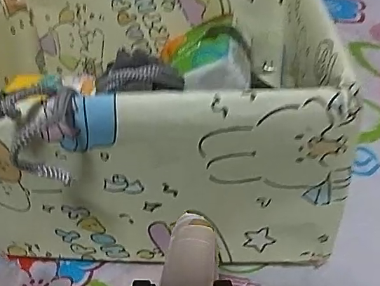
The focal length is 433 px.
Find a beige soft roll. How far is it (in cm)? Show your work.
Pixel: (192, 260)
Edge pixels: (162, 269), (215, 280)
Span in the image = sqrt((215 - 162)**2 + (280 - 269)**2) = 54 px
Physical span ~ 1.4 cm
Depth = focal length * physical span / span in the image = 433 * 1.4 / 54 = 11.2 cm
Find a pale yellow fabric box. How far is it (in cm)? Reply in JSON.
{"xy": [254, 154], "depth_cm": 14.7}
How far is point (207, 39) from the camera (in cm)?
22.1
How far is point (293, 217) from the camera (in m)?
0.171
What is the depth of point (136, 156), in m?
0.152
